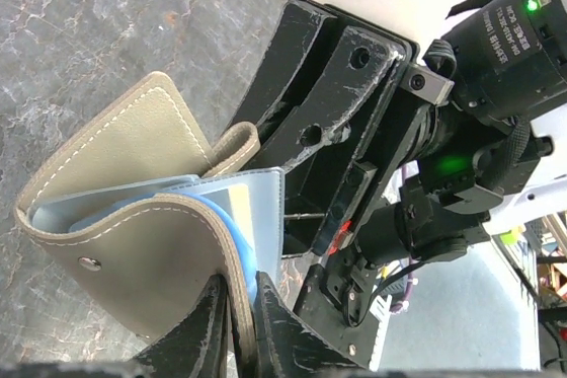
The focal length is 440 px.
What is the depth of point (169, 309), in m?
0.154
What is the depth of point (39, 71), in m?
0.312
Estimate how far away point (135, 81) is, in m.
0.370
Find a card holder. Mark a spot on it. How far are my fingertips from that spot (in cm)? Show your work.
Where the fingertips would meet: pixel (240, 281), depth ≈ 14.9 cm
Card holder: pixel (142, 259), depth ≈ 13.4 cm
Forward = object depth - fingertip depth = 13.4 - 14.9 = -1.5 cm
Right of the fingertips ≈ -3.0 cm
Down from the fingertips ≈ -0.8 cm
Straight-line distance = sqrt(forward^2 + right^2 + down^2) = sqrt((-1.5)^2 + (-3.0)^2 + (-0.8)^2) = 3.4 cm
